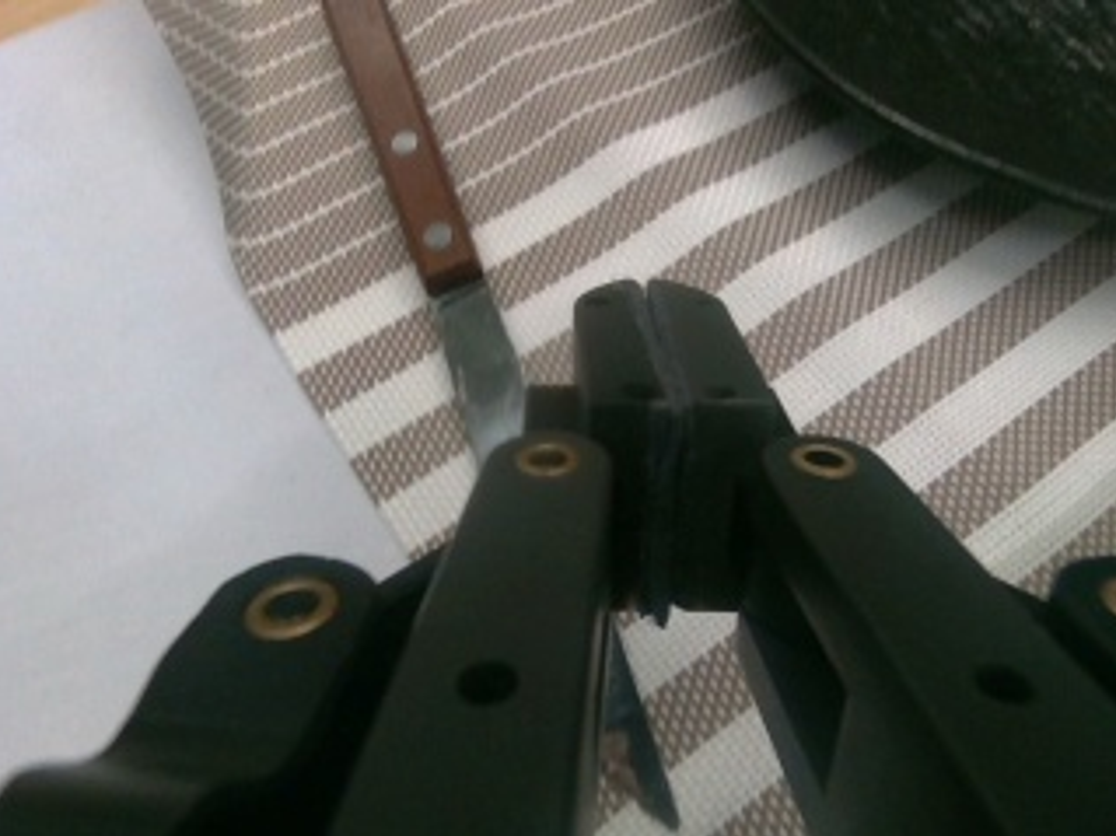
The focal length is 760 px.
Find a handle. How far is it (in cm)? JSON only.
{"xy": [404, 138], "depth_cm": 17.4}
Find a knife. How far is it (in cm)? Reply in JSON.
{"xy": [372, 54], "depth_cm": 18.6}
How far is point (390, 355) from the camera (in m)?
0.157
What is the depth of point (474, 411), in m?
0.151
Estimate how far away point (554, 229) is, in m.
0.171
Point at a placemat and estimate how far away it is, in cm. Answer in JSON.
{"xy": [1061, 355], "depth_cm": 15.5}
